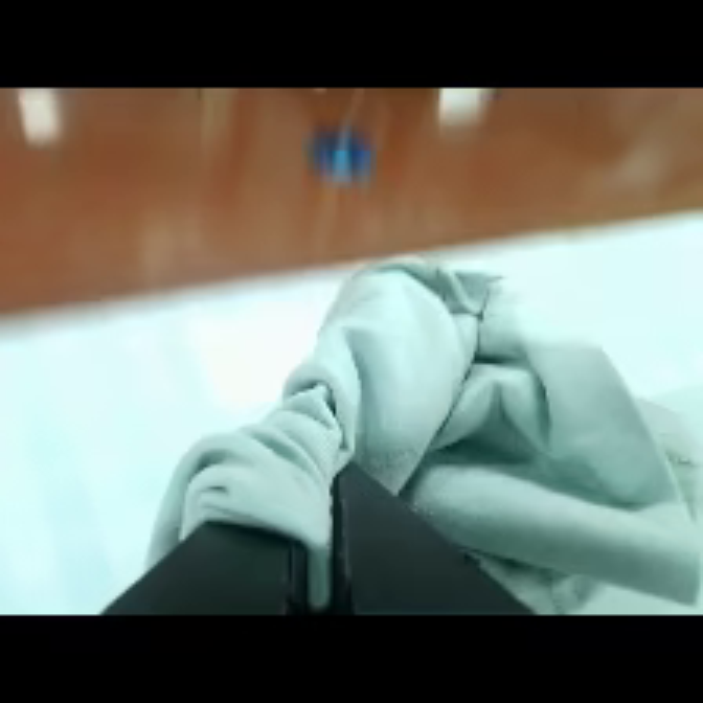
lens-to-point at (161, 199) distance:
921 millimeters.
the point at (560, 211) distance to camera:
1033 millimeters.
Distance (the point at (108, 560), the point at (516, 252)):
632 millimeters.
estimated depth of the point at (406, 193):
998 millimeters.
